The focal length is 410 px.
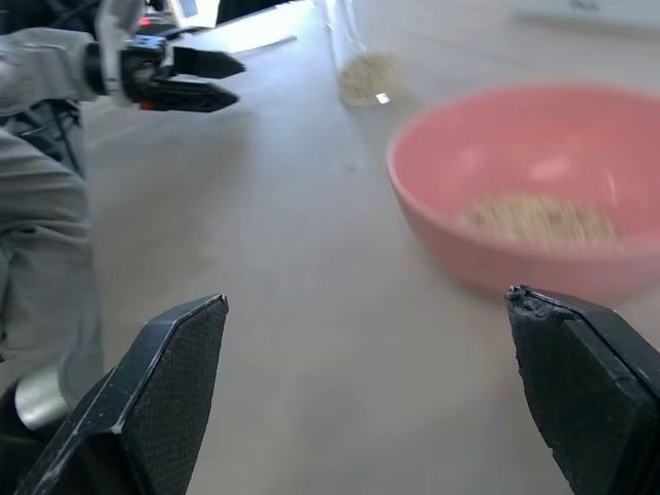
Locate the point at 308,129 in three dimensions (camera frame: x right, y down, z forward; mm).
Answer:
(-13, -104, 356)

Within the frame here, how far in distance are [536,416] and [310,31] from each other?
619mm

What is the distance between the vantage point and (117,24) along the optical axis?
357 millimetres

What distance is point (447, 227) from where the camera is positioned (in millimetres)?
152

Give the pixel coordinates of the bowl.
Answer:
(454, 221)

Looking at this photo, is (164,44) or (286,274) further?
(164,44)

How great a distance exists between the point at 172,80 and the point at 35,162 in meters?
0.714

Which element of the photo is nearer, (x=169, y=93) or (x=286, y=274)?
(x=286, y=274)

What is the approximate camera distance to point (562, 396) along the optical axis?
0.075 meters

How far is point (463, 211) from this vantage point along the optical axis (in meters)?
0.219

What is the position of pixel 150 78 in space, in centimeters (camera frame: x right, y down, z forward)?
(-15.5, -15.2, 36.1)

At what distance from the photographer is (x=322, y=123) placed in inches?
14.15

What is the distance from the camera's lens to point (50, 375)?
39.3cm

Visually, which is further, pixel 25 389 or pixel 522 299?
pixel 25 389

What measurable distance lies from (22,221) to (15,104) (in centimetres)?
59.8

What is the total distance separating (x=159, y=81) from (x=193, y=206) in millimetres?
143

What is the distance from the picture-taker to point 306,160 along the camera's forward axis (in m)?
0.318

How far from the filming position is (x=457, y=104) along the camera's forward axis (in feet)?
0.703
